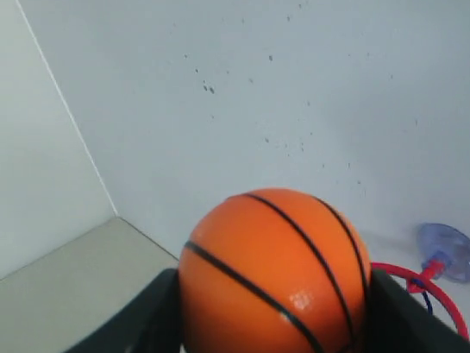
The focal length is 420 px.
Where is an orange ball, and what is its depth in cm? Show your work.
Location: (271, 294)
Edge pixels: (182, 304), (366, 289)
Size in the image = sqrt((366 - 182)**2 + (304 - 289)**2) = 185 px
Actual size ~ 4.6 cm
Distance from the camera = focal length * actual size / size in the image = 420 * 4.6 / 185 = 10.4 cm
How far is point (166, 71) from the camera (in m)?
0.417
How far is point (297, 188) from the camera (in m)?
0.345
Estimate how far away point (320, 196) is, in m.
0.327
